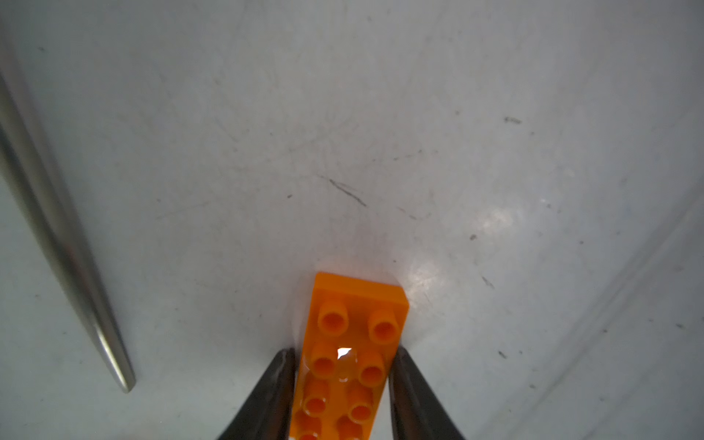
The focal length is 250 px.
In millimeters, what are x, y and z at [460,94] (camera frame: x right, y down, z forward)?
(34, -34, 71)

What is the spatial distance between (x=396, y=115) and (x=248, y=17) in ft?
0.154

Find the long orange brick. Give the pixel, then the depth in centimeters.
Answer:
(358, 300), 7.9 centimeters

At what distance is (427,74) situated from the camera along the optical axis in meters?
0.070

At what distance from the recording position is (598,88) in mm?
70

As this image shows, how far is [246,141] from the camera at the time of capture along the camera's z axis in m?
0.075

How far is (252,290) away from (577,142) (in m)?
0.114

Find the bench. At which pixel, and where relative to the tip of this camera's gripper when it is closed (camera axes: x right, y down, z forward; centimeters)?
(343,133), offset (-0.1, -7.5, -2.1)

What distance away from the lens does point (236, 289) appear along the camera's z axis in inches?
3.51

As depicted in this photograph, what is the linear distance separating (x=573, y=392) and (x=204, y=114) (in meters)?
0.168

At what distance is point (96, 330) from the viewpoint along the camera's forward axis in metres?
0.091

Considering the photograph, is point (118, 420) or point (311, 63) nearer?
point (311, 63)

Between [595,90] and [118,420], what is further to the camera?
[118,420]

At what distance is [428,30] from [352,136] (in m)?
0.033

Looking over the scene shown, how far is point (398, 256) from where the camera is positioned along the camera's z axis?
0.085 meters

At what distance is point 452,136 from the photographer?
74 mm

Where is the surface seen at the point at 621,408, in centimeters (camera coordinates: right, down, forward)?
(11.6, 7.3, 10.3)

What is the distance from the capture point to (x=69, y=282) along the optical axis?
85 mm
